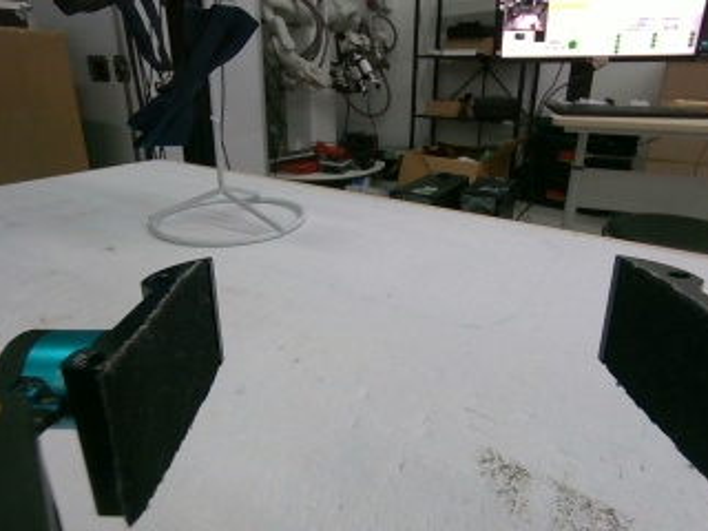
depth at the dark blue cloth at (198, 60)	321 millimetres
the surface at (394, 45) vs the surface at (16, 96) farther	the surface at (394, 45)
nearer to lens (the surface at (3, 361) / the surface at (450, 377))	the surface at (3, 361)
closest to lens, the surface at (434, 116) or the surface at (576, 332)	the surface at (576, 332)
